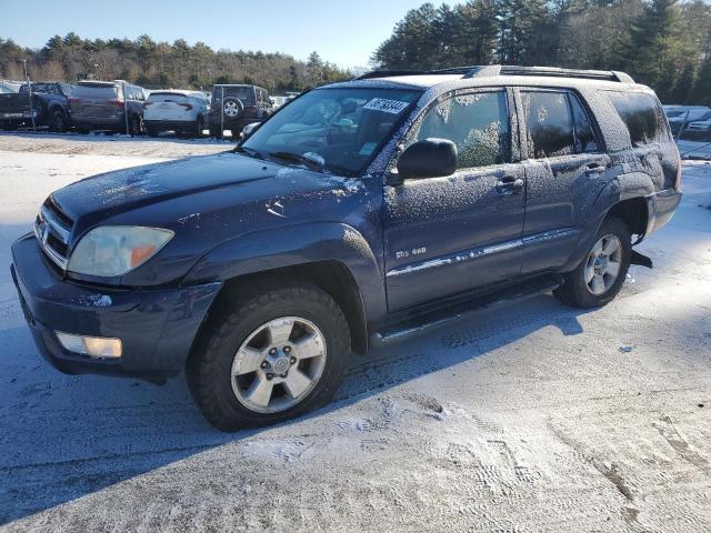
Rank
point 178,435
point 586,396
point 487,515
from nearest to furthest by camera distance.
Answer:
point 487,515, point 178,435, point 586,396

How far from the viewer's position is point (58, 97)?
17359 millimetres

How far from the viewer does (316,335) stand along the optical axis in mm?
2795

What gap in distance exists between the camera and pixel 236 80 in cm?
4800

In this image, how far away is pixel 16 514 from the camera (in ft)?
7.11

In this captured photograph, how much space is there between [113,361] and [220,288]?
561mm

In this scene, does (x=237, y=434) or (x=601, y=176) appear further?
(x=601, y=176)

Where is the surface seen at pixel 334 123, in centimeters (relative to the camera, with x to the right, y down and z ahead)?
(-13, -91, 348)

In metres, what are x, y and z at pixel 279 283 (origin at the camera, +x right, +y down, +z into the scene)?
(-0.37, 0.08, 2.65)

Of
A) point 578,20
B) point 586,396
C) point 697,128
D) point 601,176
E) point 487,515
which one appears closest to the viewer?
point 487,515

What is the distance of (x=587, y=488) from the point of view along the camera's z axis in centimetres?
244

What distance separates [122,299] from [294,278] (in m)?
0.82

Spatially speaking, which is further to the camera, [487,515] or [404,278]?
[404,278]

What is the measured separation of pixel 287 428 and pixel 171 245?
1.12 m

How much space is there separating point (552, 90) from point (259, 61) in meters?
63.9

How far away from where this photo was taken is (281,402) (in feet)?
9.29

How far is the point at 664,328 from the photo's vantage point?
13.8 ft

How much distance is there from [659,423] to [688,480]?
47 centimetres

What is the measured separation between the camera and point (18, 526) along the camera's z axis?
2104 millimetres

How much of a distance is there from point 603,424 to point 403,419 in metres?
1.08

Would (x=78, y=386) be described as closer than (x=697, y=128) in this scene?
Yes

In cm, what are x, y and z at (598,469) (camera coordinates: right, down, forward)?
(115, 96, 257)

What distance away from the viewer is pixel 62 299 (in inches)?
92.8
